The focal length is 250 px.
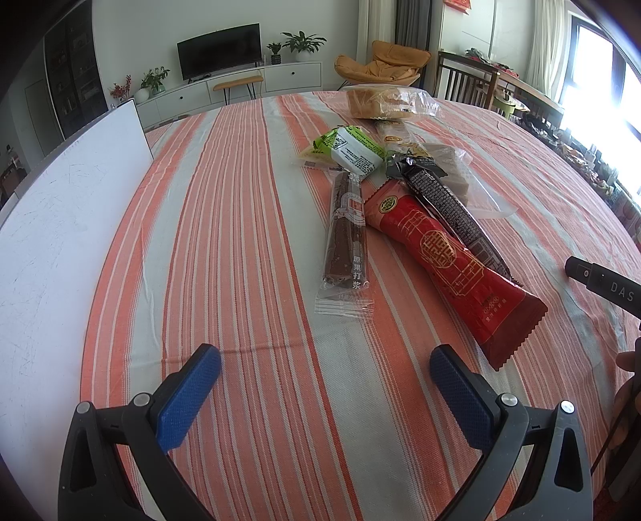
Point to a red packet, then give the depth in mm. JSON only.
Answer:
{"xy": [453, 269], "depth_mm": 113}

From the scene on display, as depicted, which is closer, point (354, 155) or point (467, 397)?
point (467, 397)

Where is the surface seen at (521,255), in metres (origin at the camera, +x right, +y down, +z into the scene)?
(0.158, -0.016, 0.150)

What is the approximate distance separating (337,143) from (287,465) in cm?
22.5

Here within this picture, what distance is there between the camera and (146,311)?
12.4 centimetres

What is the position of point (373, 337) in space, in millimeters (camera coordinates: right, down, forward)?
(25, 31, 118)

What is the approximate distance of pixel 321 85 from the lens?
207.0cm

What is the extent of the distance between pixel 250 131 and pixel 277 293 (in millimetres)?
255

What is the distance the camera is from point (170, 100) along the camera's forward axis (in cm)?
168.0

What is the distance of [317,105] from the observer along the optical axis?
0.343 m

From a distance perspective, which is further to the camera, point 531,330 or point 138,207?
point 138,207

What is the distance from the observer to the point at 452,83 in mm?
1461

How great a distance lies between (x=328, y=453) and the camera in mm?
85

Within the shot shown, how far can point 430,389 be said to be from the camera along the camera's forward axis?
0.330 feet

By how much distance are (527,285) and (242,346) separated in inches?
7.49

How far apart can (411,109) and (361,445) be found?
1.083ft

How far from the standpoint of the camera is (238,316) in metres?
0.124

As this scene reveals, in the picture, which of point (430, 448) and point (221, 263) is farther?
point (221, 263)
